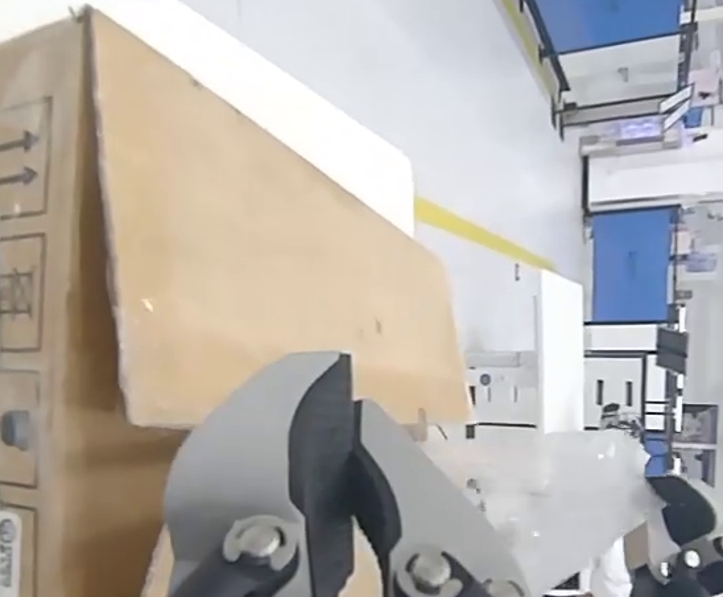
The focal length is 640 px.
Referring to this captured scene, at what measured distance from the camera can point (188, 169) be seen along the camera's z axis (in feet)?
0.67

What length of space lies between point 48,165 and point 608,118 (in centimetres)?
634.6

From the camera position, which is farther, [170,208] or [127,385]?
[170,208]

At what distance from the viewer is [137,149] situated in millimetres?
183

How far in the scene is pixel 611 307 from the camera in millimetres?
6585

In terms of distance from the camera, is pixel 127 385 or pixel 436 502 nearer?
pixel 436 502

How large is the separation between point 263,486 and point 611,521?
0.27m

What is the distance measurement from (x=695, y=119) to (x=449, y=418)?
21.426ft

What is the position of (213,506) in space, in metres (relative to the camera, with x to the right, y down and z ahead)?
(-0.023, 0.032, 0.093)

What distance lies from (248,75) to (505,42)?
3.99 meters

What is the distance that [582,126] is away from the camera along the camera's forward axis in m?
6.04

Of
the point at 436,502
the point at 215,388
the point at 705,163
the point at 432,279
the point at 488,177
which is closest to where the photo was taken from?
the point at 436,502

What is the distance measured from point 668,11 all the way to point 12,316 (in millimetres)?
5164

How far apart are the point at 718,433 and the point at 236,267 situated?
7.31m

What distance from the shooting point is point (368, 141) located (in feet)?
2.44

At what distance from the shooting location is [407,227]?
84.4cm

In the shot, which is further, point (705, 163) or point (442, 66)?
point (705, 163)

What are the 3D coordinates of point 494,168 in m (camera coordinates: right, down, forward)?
(0.774, -0.748, 3.873)

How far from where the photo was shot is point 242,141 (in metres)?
0.24

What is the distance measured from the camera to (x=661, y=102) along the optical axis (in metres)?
5.68

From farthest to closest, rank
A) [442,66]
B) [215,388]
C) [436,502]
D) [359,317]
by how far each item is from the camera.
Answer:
[442,66]
[359,317]
[215,388]
[436,502]

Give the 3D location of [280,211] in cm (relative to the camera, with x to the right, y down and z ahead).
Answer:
(-3.1, -3.3, 25.3)

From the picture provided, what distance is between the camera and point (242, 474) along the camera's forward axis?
96mm
